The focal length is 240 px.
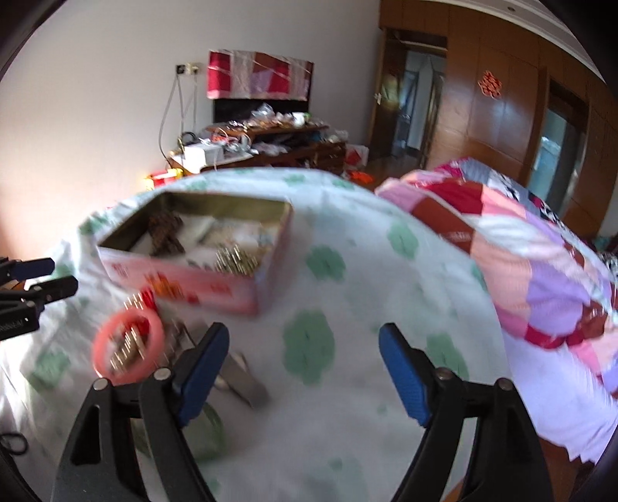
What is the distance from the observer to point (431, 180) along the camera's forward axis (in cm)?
75.5

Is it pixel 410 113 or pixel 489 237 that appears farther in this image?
pixel 410 113

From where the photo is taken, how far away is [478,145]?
188.9 centimetres

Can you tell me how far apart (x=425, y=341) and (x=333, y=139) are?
1939mm

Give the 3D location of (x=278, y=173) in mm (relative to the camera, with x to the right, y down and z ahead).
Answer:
(-47, -182, 453)

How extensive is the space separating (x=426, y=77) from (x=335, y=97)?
2921 mm

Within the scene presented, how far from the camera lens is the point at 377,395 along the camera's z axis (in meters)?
0.14

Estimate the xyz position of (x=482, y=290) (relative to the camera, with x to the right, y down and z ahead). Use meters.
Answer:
(0.218, 0.033, 0.224)

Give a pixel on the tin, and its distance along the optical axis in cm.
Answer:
[232,297], 18.3 cm

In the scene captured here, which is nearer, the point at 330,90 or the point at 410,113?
the point at 330,90

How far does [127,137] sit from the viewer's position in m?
0.99

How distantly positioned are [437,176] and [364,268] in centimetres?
80.9

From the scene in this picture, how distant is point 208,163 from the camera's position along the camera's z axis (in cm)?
108.3

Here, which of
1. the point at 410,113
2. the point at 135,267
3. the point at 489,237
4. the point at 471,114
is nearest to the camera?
the point at 135,267

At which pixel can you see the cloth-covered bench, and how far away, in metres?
(348, 386), 0.149 metres

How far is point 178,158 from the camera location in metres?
1.23

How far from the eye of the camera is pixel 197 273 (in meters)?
0.17

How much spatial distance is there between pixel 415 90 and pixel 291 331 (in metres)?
4.90

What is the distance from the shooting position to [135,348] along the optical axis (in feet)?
0.45
